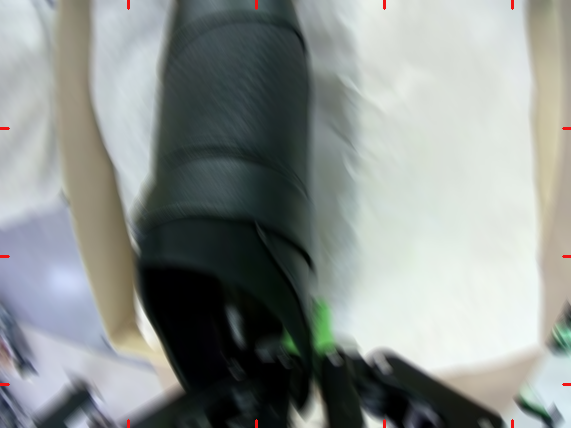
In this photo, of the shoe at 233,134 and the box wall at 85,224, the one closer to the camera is the shoe.
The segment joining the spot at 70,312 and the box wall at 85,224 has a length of 218.0cm.
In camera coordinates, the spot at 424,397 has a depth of 8.0cm.
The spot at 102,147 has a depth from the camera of 24.5cm.
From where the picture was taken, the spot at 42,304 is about 188.7cm away.
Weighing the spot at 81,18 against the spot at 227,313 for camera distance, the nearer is the spot at 227,313.
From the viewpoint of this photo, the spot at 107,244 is 26.0cm away.
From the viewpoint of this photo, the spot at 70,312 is 184.1cm away.
